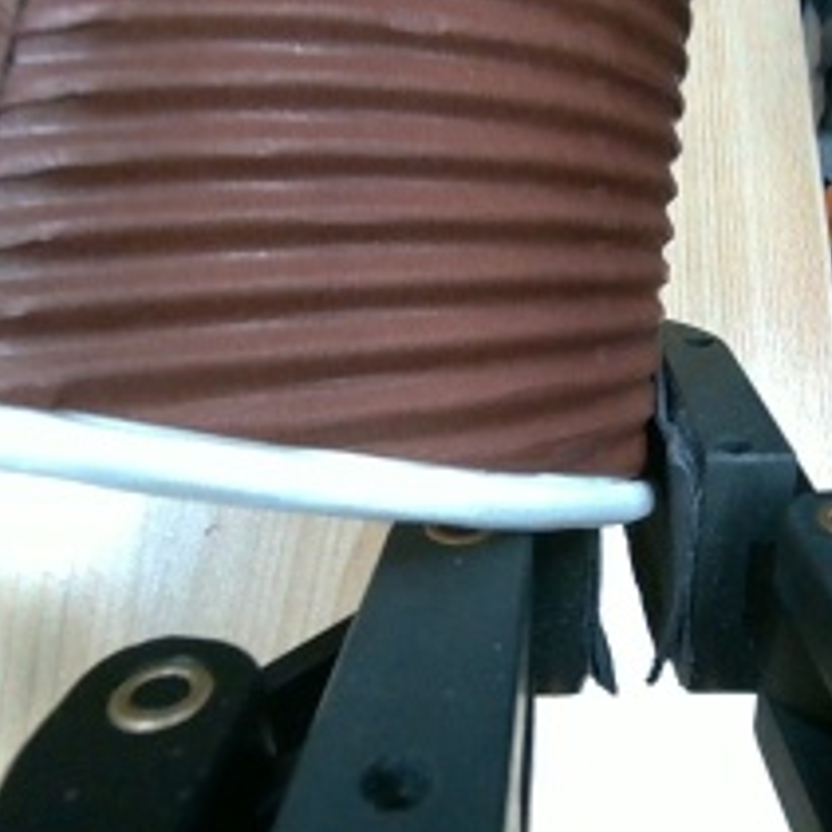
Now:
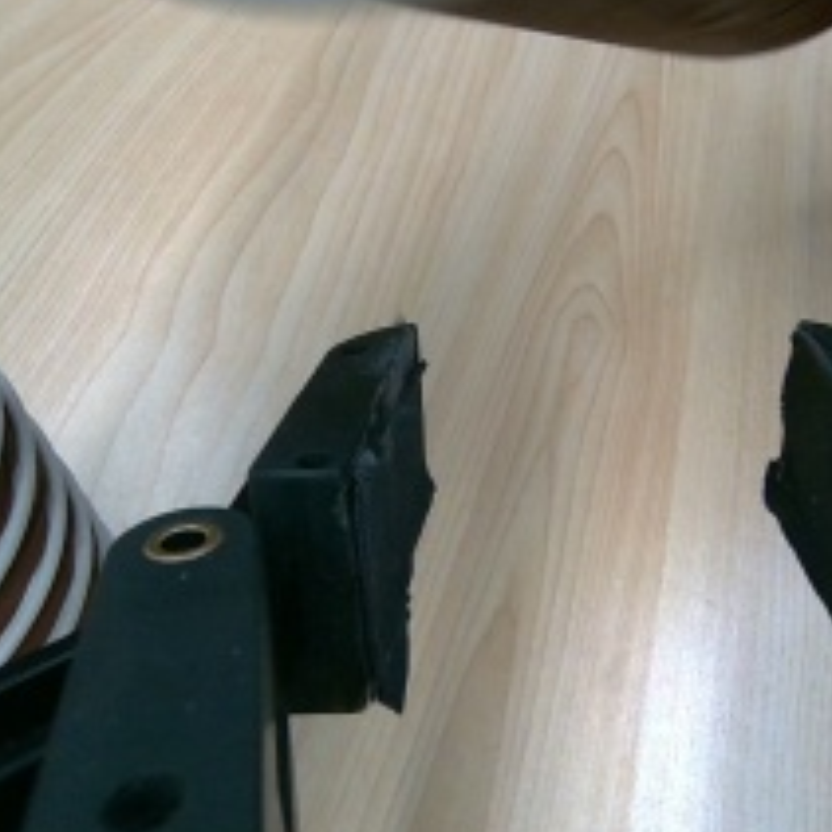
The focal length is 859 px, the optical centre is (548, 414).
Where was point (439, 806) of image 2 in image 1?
hidden
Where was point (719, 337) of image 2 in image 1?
hidden
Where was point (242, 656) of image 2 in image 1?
on the gripper
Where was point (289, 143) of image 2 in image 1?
out of view
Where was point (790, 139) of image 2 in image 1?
out of view
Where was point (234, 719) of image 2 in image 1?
on the gripper
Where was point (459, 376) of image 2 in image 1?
hidden
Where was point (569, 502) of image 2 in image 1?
hidden
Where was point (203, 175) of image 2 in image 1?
out of view
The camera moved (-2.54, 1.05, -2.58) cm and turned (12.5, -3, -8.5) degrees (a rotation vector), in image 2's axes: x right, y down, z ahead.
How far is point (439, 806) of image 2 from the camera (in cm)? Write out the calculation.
In image 1: hidden, so can't triangulate
Estimated depth ~ 19.6 cm
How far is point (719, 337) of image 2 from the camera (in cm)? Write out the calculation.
In image 1: hidden, so can't triangulate
Estimated depth ~ 28.6 cm
